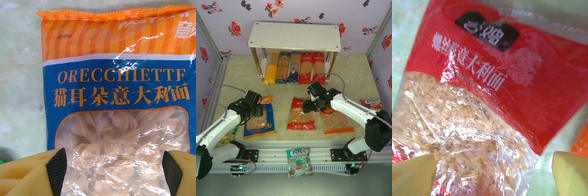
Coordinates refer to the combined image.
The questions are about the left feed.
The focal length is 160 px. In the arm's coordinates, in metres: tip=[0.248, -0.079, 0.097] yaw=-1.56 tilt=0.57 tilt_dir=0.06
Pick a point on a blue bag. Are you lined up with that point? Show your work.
Blue bag: at (129, 94)
Spot straight below the gripper: (116, 134)
Error right in the image ~ 0.010 m
Error up in the image ~ 0.036 m
Image right, in the arm's axes = (cos(yaw), sin(yaw)) = (cos(-1.56), sin(-1.56)) = (0.011, -1.000)
Image up, in the arm's axes = (-sin(yaw), cos(yaw)) = (1.000, 0.011)
Move = error right * image right + error up * image up = 0.010 * (0.011, -1.000) + 0.036 * (1.000, 0.011) = (0.036, -0.010) m
Goal = tip + move = (0.248, -0.079) + (0.036, -0.010) = (0.284, -0.089) m
Distance to move = sqrt(0.036**2 + (-0.010)**2) = 0.037 m
Lined up (within 0.02 m)? 0.037 >= 0.02, so no
